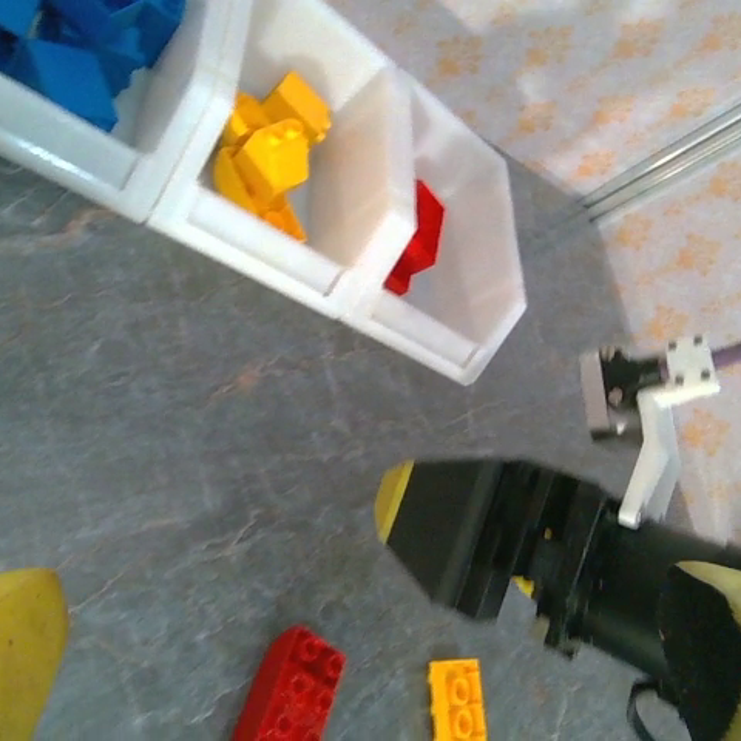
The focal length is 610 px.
Q1. Tapping the yellow brick @ (x=274, y=155) on its left side as the camera sees it: will that move the yellow brick @ (x=274, y=155) away from the small yellow lego @ (x=456, y=680)?
A1. no

Q2. To make the small yellow lego @ (x=456, y=680)'s bounding box enclose the yellow brick @ (x=274, y=155) as well, do you extend it on the left or right side?
A2. left

